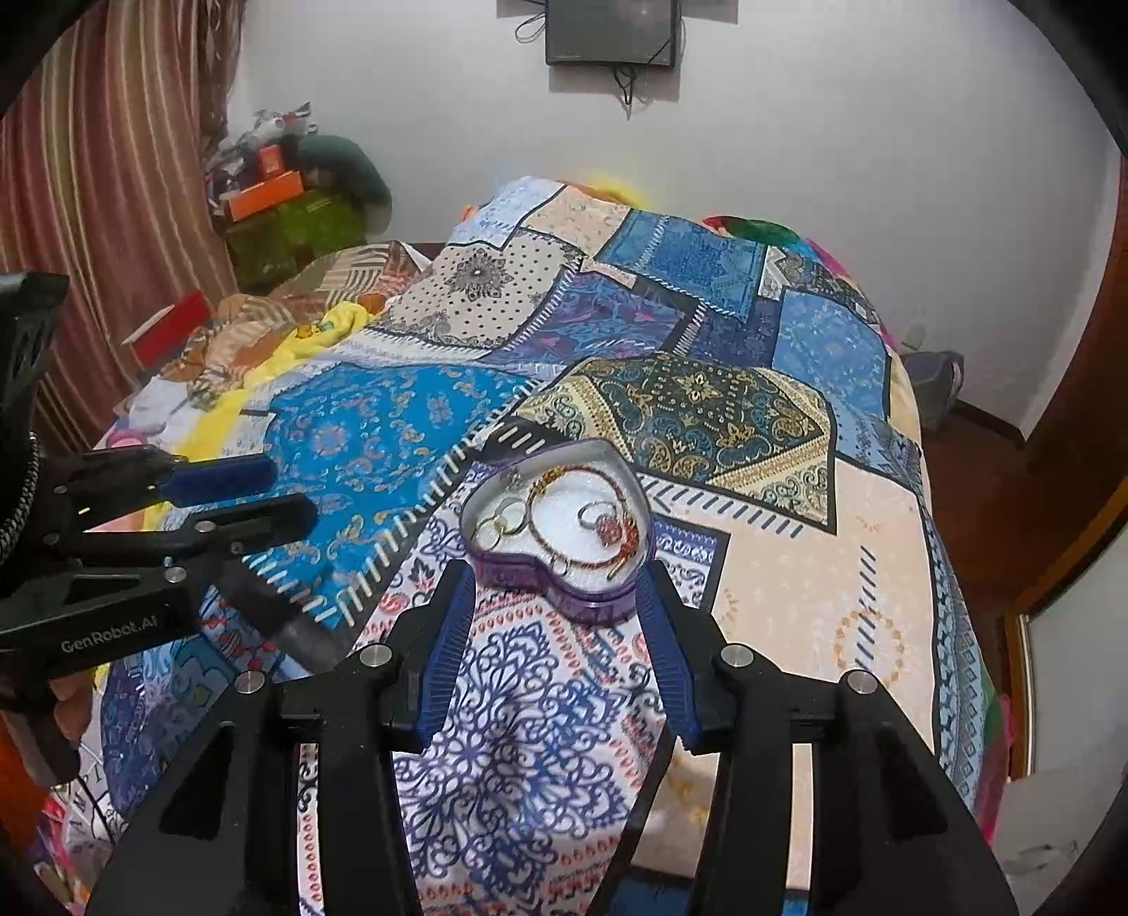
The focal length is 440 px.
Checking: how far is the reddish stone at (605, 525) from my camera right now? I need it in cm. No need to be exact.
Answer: 22 centimeters.
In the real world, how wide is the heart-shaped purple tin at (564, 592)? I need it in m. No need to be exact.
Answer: Just about 0.10 meters.
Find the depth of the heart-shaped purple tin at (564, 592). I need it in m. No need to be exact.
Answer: The heart-shaped purple tin at (564, 592) sits about 0.20 meters away.
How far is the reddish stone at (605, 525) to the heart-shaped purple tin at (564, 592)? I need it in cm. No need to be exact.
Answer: Somewhere around 4 centimeters.
